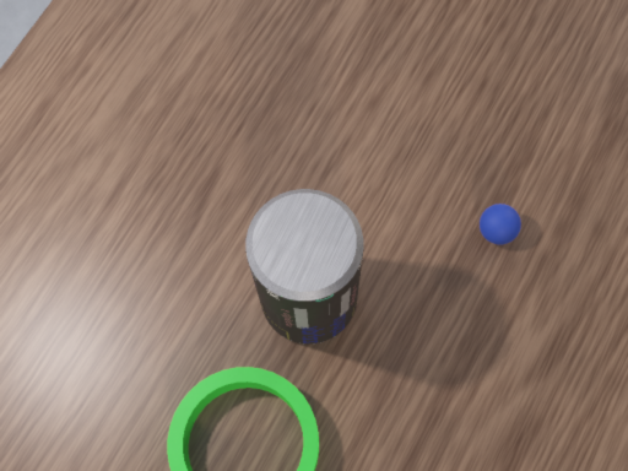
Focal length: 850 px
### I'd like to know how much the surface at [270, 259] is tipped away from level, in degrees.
0°

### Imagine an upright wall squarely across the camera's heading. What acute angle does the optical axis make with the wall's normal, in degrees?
71°

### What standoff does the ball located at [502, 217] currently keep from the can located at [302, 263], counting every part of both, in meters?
0.094 meters

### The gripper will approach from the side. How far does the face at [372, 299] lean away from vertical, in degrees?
90°

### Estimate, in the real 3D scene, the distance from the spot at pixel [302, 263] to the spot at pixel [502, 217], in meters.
0.173 meters

